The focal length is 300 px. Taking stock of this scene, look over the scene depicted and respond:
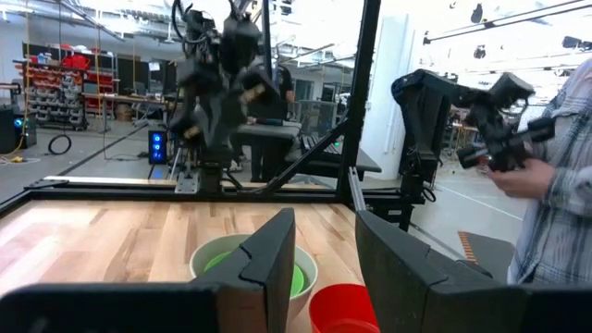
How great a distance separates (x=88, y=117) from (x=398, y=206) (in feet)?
15.708

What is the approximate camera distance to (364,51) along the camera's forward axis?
2.492ft

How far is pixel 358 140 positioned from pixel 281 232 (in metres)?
0.780

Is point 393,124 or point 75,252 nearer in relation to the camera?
point 75,252

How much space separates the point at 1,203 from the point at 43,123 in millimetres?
4651

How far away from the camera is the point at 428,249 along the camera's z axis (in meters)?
0.075

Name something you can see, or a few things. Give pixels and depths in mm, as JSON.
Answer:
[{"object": "person", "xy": [555, 176], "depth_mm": 463}]

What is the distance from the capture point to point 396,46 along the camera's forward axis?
3.683m

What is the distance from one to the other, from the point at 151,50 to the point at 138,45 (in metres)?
0.174

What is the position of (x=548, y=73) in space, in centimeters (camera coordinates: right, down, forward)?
(295.4, -113.2, 349.5)

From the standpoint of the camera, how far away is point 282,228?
87 mm

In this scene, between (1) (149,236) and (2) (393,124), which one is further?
(2) (393,124)

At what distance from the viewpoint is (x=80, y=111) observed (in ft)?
13.828

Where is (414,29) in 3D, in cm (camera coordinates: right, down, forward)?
(143.6, -173.6, 367.7)

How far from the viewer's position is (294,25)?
4.374 metres

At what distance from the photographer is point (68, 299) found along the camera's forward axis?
0.035m

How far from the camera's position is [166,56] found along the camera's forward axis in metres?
4.288

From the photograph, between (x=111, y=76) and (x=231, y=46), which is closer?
(x=231, y=46)
